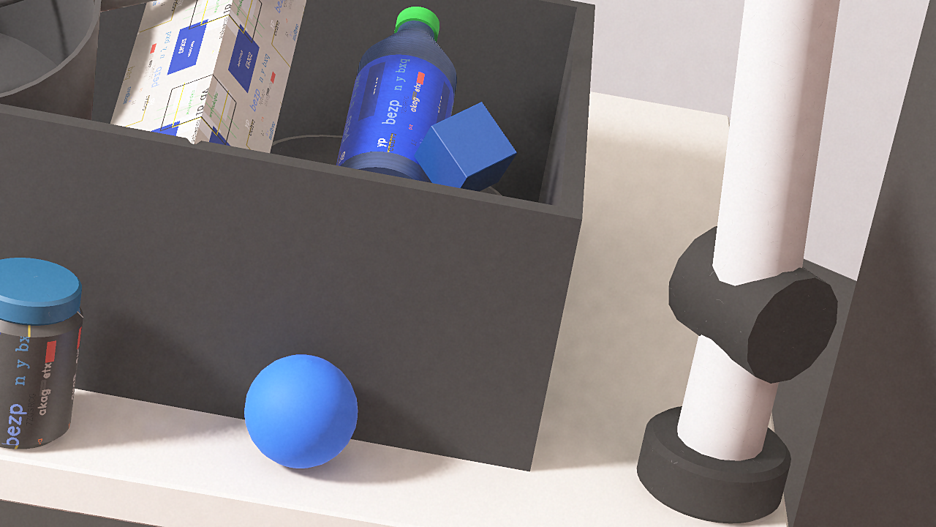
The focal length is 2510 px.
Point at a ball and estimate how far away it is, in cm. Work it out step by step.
Location: (300, 411)
Opposite edges: (300, 354), (300, 468)
Size in the image = 468 − 354 = 114 px
True size ≈ 6.6 cm
Distance = focal length × true size / size in the image = 2510 × 6.6 / 114 = 145.3 cm
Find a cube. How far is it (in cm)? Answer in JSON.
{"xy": [466, 151], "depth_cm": 156.1}
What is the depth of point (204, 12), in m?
1.553
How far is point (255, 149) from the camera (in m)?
1.521
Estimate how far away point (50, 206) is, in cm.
147.9
